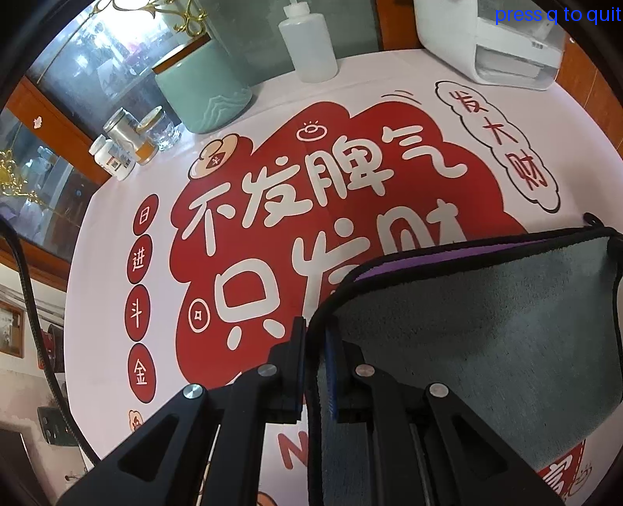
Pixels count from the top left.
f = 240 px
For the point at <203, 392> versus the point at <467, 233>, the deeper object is the point at <467, 233>.
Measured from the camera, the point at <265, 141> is 0.25 metres away.
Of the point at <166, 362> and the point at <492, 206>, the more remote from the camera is the point at <166, 362>.
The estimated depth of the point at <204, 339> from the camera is 0.18 metres.
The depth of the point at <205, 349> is 0.18 metres.
